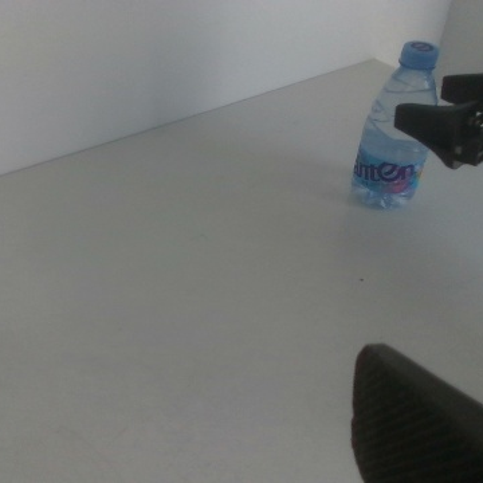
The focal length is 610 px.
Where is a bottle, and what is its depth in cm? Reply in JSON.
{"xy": [393, 134], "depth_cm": 57.7}
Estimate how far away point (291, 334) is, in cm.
50.6
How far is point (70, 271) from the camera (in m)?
0.57
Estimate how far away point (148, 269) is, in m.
0.57
